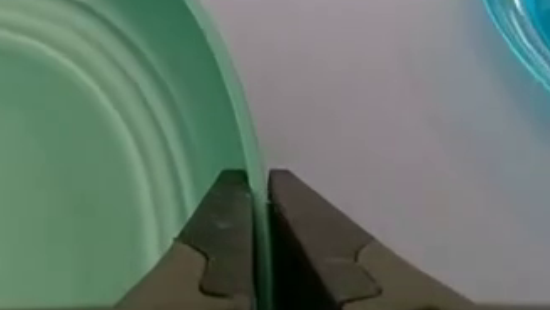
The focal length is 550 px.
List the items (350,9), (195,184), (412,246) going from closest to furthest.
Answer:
(195,184) < (412,246) < (350,9)

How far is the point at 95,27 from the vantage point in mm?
145

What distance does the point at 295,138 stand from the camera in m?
0.169

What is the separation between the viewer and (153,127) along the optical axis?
0.137 metres

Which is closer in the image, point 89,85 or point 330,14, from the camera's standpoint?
point 89,85

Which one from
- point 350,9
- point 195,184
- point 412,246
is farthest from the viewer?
point 350,9

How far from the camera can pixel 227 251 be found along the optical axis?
0.074m

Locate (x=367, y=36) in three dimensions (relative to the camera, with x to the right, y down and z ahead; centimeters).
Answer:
(3.0, -3.9, 18.4)

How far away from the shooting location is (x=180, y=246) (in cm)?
7.5

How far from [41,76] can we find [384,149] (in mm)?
101

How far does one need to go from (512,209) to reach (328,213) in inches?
3.28

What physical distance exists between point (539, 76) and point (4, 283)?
0.160 metres

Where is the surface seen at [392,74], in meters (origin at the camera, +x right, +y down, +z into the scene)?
(0.036, -0.025, 0.176)

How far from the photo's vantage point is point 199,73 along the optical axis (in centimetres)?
13.1

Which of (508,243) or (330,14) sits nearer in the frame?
(508,243)

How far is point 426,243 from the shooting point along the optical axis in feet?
0.496

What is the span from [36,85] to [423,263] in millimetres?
115

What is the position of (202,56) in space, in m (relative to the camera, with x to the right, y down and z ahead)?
(-0.017, -0.024, 0.130)

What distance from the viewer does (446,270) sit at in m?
0.148

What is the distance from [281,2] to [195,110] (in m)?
0.079

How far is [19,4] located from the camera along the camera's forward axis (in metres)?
0.151
